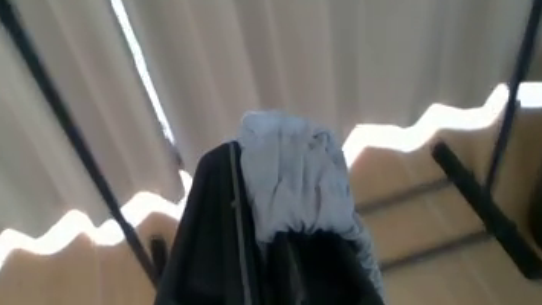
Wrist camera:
viewer distance to the point at [112, 223] = 1.243 meters.
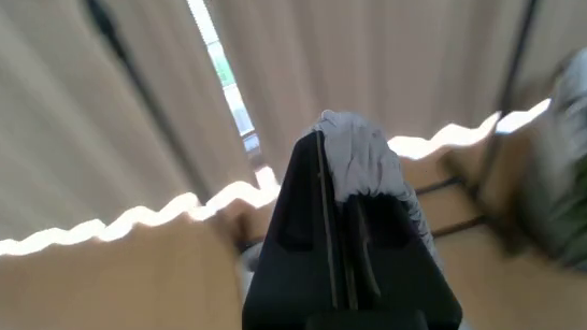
viewer distance to the point at [179, 328] = 1.020 meters.
